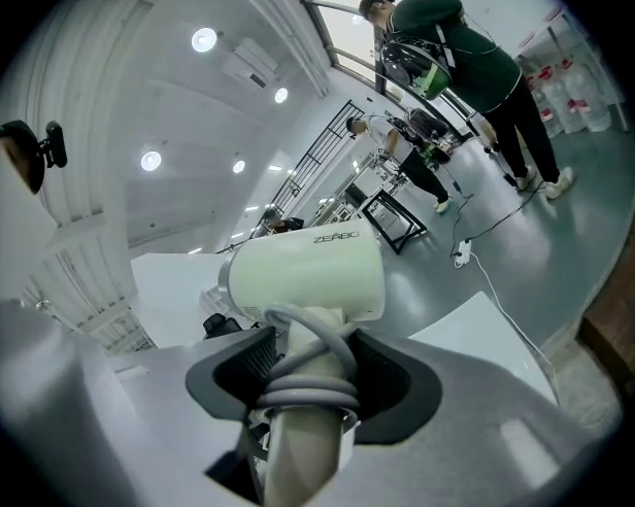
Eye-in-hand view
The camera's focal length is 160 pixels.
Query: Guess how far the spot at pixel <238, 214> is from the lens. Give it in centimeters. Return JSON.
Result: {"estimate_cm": 739.1}
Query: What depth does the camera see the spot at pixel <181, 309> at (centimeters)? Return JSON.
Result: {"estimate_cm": 229.4}
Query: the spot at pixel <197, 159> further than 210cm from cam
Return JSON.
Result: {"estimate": true}
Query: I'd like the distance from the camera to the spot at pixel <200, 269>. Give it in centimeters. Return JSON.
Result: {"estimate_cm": 323.0}
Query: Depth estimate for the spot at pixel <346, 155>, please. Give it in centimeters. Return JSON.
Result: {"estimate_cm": 470.1}
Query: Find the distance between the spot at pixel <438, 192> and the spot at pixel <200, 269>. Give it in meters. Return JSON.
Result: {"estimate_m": 4.704}
